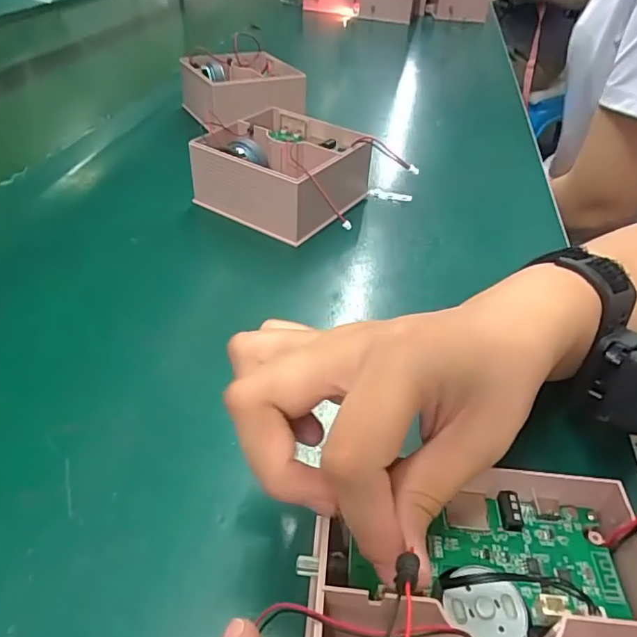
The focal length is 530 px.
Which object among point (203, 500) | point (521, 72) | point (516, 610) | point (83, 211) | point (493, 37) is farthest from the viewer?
point (521, 72)

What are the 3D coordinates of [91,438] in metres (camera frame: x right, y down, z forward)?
(-0.104, 0.055, 0.242)

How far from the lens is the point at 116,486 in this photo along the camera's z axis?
223mm

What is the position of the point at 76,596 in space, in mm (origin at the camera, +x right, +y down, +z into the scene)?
(-86, 98, 187)

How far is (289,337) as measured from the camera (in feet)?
0.58

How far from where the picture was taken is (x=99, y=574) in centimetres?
19.3

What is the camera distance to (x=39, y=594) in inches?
7.38

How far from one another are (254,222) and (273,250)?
28 millimetres

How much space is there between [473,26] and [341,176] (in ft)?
2.58

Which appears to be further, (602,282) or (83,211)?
(83,211)

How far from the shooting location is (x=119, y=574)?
194 mm

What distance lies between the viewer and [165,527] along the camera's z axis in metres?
0.21

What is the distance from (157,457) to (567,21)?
1.59 m

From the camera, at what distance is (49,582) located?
190 mm

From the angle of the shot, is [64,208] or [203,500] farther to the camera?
[64,208]

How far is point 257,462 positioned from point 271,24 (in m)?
0.93

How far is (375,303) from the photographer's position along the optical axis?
1.069ft

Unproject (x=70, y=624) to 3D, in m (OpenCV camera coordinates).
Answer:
(-0.084, 0.104, 0.180)

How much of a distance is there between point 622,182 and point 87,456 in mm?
503

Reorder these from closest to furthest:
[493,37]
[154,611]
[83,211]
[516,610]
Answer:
[516,610]
[154,611]
[83,211]
[493,37]

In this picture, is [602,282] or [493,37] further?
[493,37]

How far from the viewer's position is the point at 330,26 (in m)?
1.01

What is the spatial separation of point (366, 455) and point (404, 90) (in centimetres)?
95.3
